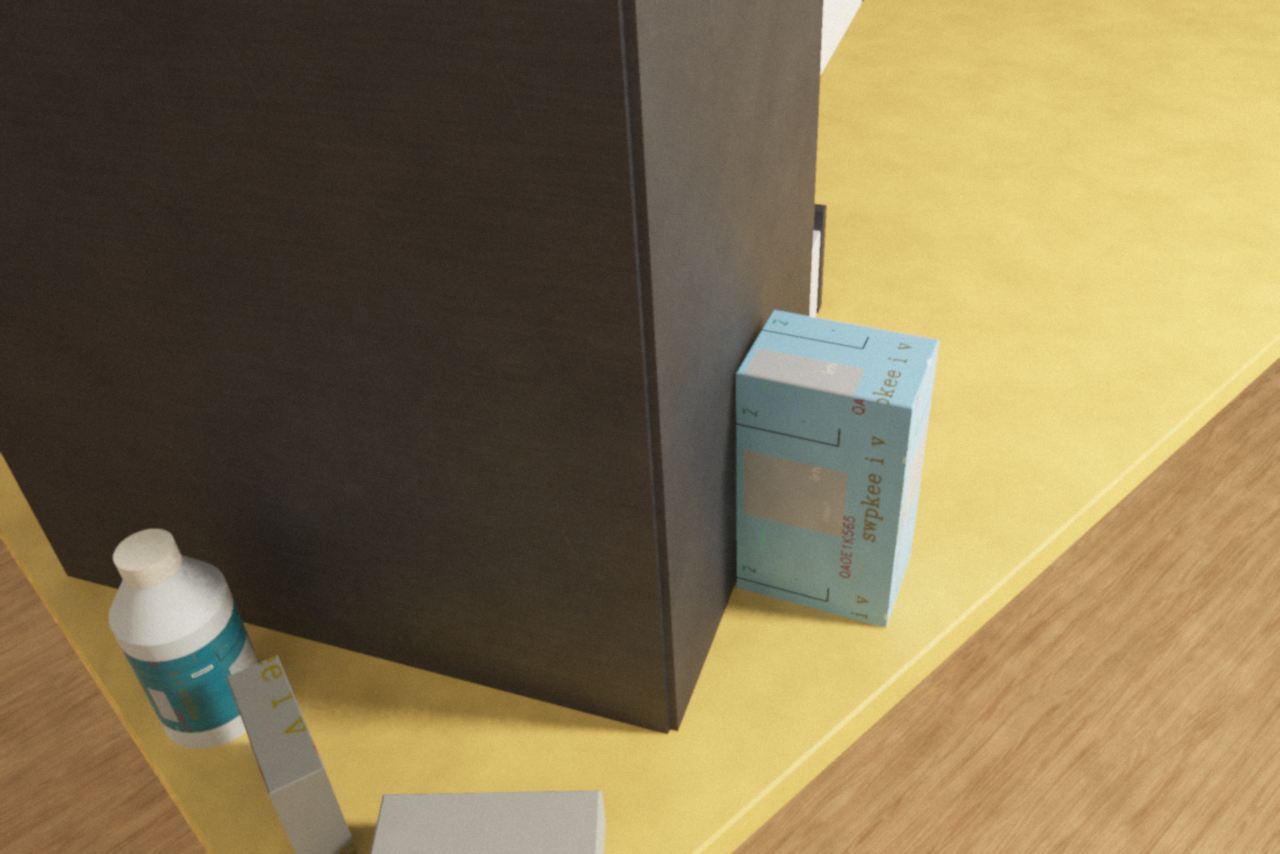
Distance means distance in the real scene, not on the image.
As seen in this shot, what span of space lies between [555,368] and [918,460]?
258 mm

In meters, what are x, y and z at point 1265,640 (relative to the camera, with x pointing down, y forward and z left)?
(0.308, 1.639, -0.901)

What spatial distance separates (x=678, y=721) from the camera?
0.630 meters

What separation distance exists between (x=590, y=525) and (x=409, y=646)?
184 millimetres

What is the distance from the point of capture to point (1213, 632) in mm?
1655

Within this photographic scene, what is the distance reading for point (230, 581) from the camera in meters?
0.690

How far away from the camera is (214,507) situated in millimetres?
646

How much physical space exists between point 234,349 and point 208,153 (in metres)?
0.108

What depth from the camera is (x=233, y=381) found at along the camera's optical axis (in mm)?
570

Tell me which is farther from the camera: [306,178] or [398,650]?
[398,650]

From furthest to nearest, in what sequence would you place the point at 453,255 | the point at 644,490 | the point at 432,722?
the point at 432,722
the point at 644,490
the point at 453,255

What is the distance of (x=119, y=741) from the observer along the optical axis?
5.298 feet

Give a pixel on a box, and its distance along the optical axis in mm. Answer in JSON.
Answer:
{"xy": [830, 462], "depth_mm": 620}

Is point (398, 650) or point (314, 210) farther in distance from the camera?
point (398, 650)

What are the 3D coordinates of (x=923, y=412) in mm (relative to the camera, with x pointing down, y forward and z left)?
(-8, 624, -156)

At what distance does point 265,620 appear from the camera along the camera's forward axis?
2.312 feet

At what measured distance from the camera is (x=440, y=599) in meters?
0.627

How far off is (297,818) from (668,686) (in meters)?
0.197
